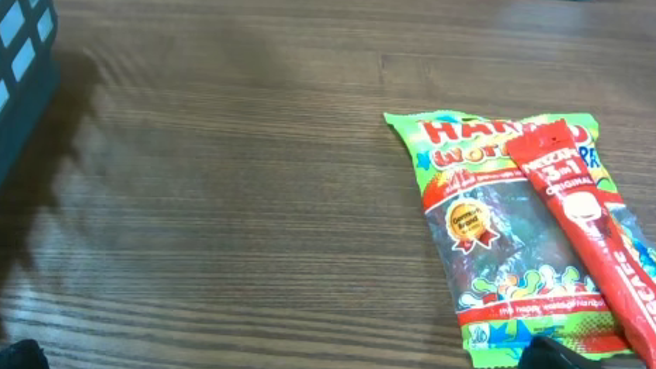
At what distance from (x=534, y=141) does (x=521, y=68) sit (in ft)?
0.429

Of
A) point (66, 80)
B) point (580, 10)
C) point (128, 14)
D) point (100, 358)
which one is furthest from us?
point (580, 10)

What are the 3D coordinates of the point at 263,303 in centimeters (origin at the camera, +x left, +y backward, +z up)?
(3.3, -23.2, -6.2)

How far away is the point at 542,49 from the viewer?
15.97 inches

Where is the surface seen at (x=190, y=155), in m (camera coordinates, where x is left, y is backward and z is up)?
(0.087, -0.285, 0.018)

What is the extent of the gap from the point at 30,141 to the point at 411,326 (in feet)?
0.837

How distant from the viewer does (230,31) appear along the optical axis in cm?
37.0

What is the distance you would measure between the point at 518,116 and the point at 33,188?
1.086 ft

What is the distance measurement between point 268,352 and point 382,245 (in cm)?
8.9

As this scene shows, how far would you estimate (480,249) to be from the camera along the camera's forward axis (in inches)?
9.63

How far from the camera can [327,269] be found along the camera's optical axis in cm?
24.9

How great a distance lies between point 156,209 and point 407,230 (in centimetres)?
14.7

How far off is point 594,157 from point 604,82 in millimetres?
138

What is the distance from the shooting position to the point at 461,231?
255 mm

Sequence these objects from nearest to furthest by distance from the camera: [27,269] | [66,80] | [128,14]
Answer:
[27,269]
[66,80]
[128,14]

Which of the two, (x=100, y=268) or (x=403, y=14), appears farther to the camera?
(x=403, y=14)

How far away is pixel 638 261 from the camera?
9.48 inches

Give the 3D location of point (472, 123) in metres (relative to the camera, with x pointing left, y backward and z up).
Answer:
(-0.091, -0.301, 0.039)

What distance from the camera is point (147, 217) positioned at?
0.253 meters

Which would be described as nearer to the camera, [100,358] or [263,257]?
[100,358]

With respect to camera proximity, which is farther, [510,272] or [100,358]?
[510,272]

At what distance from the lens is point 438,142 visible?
288mm

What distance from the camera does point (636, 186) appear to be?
0.319 meters
